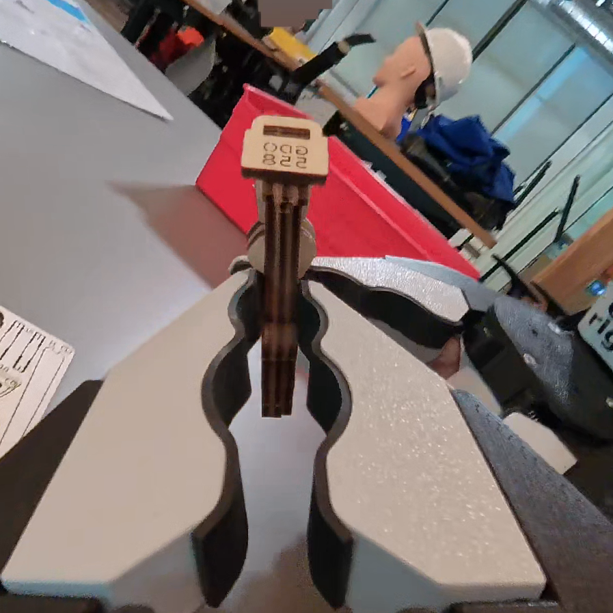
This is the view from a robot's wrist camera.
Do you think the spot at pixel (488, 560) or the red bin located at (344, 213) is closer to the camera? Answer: the spot at pixel (488, 560)
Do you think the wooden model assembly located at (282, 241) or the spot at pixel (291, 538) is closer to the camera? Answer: the wooden model assembly located at (282, 241)
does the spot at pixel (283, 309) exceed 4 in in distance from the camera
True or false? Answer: true
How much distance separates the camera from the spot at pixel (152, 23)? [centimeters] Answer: 324.3 cm
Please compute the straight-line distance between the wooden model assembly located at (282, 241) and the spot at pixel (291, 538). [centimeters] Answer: 17.2 cm
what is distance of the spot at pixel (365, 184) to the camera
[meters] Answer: 0.663 m
